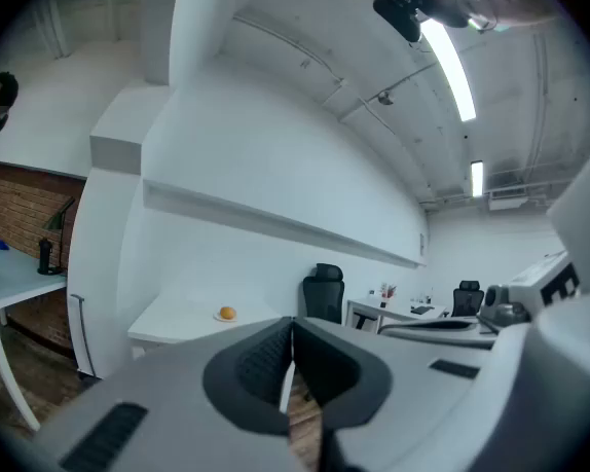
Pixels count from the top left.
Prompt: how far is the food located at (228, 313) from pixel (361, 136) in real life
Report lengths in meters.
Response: 2.709 meters

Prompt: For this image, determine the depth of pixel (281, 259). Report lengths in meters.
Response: 1.355 meters

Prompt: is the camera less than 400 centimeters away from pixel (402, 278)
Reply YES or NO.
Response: YES

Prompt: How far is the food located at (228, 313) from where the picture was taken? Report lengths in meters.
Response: 0.732 meters

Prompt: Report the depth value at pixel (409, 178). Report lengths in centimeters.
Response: 270.8 centimeters

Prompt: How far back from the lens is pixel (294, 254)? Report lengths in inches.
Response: 56.3 inches

